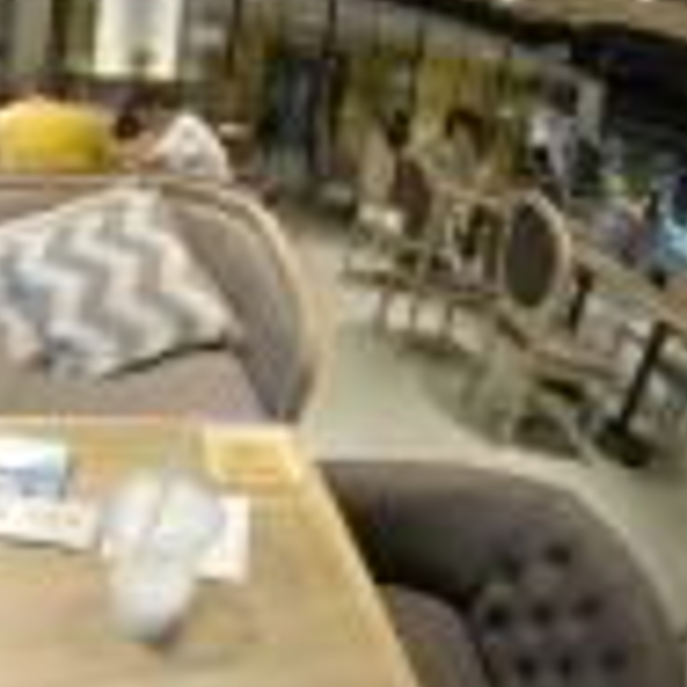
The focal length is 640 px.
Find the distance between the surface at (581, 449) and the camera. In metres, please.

2.77 m

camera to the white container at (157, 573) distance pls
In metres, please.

0.40 m

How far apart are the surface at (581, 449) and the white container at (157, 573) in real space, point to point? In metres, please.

2.68 m

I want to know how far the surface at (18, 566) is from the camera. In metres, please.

0.45 m

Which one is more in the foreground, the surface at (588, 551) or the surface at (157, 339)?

the surface at (588, 551)

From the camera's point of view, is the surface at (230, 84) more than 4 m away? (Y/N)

Y

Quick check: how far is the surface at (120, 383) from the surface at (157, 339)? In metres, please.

0.12 m

